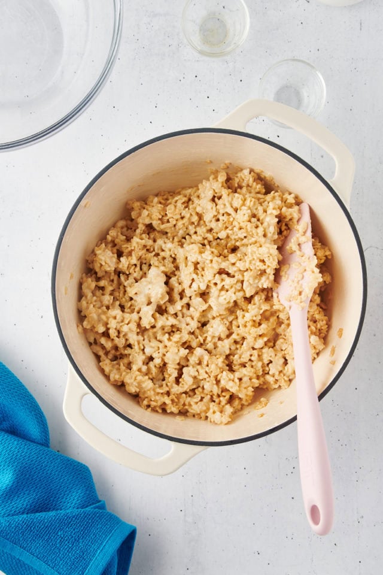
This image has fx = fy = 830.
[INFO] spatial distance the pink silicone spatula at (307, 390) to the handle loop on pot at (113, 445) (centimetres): 16.0
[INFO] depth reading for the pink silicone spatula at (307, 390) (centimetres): 64.6
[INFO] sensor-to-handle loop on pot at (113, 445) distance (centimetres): 65.8
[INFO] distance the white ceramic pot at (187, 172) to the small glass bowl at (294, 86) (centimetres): 14.9
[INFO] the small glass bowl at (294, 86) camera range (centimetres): 79.2
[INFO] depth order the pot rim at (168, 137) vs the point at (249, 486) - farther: point at (249, 486)
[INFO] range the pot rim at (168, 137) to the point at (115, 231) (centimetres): 9.9
